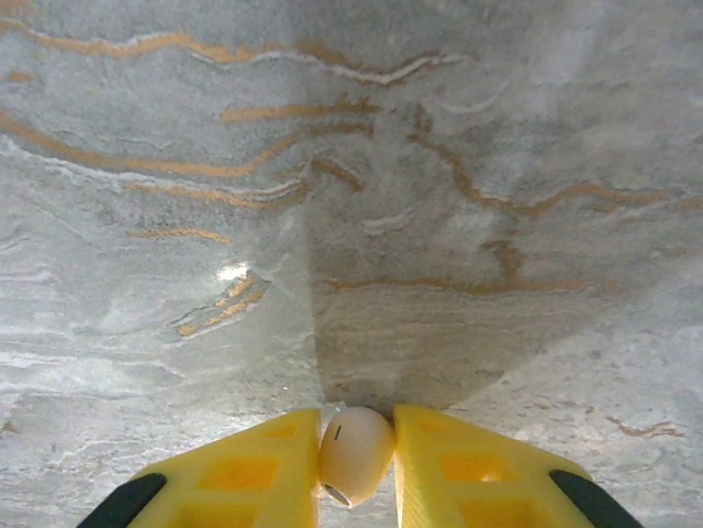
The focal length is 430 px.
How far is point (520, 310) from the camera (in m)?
0.075
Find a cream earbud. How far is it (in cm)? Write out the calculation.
Position in the image: (352, 460)
Edge pixels: (333, 496), (375, 412)
Size in pixels = √((375 − 333)² + (496 − 412)²) = 94 px
Real size ≈ 1.8 cm
Distance from the camera = focal length × real size ÷ size in pixels = 430 × 1.8 ÷ 94 = 8.2 cm
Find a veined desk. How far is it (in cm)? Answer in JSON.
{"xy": [221, 220], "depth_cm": 7.1}
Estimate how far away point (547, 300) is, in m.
0.073
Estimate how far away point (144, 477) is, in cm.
6.4
